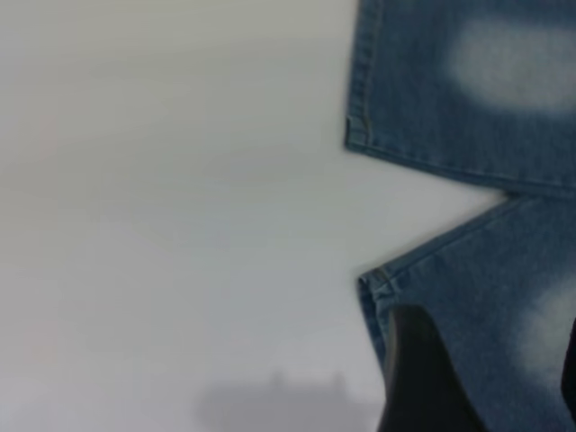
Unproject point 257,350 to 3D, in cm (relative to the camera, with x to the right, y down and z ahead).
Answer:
(-2.6, 9.4, 40.7)

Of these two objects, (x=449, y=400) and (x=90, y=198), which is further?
(x=90, y=198)

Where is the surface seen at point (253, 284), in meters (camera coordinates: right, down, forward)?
(-0.031, 0.048, 0.422)

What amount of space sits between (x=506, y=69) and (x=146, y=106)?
309 millimetres

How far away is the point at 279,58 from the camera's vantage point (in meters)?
0.49

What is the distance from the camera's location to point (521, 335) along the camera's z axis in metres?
0.40

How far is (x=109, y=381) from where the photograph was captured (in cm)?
39.9

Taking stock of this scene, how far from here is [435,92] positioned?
47.2 cm

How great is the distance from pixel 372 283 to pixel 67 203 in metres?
0.25

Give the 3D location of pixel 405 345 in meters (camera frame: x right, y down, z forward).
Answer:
(0.021, 0.023, 0.104)

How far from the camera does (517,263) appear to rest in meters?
0.41

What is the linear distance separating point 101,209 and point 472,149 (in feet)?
0.99

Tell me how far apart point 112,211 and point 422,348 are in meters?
0.38

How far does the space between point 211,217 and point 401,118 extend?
179mm

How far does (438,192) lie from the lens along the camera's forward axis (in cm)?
44.6

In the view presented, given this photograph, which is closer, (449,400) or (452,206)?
(449,400)

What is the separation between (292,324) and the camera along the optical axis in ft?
1.35

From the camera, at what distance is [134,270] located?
0.43 meters

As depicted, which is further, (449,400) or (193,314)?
(193,314)

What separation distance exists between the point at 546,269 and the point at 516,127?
12.0 centimetres

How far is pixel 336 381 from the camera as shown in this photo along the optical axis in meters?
0.40
